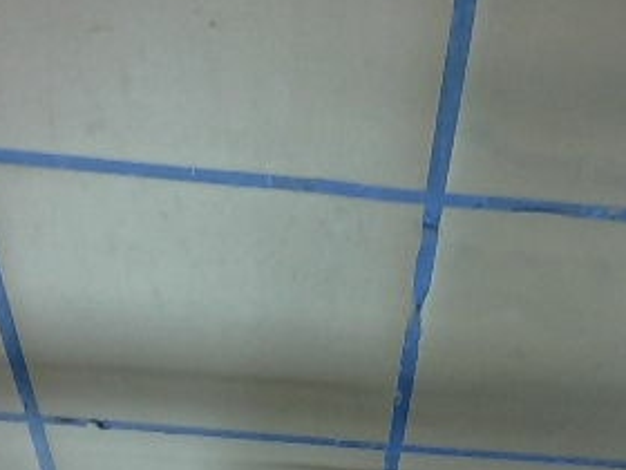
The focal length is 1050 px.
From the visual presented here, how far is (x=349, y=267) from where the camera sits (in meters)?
0.546

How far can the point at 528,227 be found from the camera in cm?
50.7

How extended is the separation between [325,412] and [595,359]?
0.563ft

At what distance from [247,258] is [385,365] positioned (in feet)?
0.383

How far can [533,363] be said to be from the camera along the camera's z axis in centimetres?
59.4

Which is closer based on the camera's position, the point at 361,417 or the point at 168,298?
the point at 168,298

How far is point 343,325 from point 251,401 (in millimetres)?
94

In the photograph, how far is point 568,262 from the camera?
0.524 m

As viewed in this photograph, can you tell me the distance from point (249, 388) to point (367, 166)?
203mm

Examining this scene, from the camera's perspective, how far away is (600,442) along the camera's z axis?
65.1 cm

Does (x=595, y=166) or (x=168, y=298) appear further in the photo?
(x=168, y=298)

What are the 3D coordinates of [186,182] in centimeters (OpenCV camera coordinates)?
(-6.0, -2.5, 51.1)

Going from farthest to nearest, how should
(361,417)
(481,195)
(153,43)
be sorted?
(361,417) → (481,195) → (153,43)

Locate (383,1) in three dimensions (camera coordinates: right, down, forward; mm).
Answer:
(28, -93, 417)

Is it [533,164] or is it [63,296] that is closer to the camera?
[533,164]

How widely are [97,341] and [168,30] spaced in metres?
0.232

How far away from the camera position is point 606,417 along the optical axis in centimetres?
62.7

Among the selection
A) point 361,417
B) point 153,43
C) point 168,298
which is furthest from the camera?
point 361,417

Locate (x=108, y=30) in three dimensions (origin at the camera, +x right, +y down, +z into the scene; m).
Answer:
(-0.084, -0.085, 0.446)

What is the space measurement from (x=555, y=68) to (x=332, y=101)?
0.324 feet

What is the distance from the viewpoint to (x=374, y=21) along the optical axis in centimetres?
42.6

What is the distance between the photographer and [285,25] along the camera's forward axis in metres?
0.433

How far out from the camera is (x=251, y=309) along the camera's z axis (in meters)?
0.585
